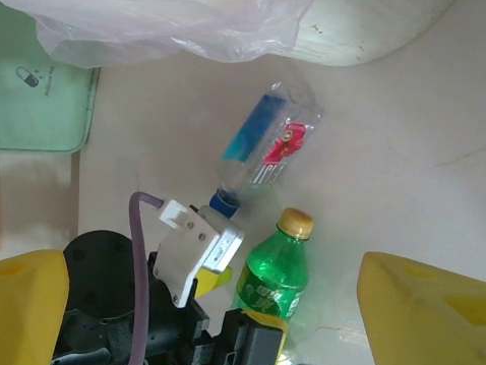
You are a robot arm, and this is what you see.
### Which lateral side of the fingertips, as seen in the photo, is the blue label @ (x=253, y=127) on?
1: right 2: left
1

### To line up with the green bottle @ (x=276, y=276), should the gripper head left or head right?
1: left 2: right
2

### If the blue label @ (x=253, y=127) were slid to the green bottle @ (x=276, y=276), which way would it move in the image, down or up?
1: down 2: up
1

